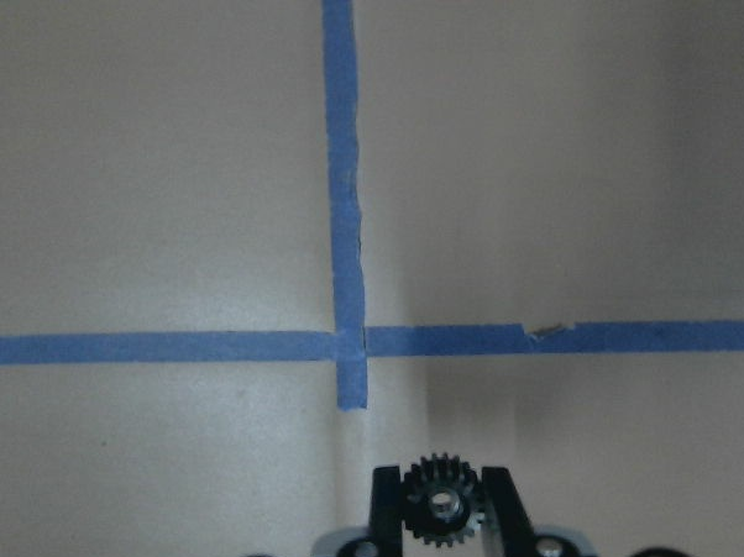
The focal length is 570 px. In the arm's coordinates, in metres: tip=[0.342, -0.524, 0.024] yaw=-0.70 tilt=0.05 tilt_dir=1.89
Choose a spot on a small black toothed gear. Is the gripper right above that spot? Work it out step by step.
Small black toothed gear: pixel (443, 493)
Where the gripper would land: (440, 503)
Offset right in the image ≈ 0.001 m
Offset up in the image ≈ 0.007 m
Image right, in the arm's axes = (cos(yaw), sin(yaw)) = (cos(-0.70), sin(-0.70)) = (0.765, -0.644)
Image up, in the arm's axes = (-sin(yaw), cos(yaw)) = (0.644, 0.765)
Move = offset right × image right + offset up × image up = 0.001 × (0.765, -0.644) + 0.007 × (0.644, 0.765) = (0.005, 0.005) m
New position = tip + move = (0.342, -0.524) + (0.005, 0.005) = (0.347, -0.519) m
Distance to move = √(0.005² + 0.005²) = 0.007 m
Lined up (within 0.02 m)? 0.007 < 0.02, so yes
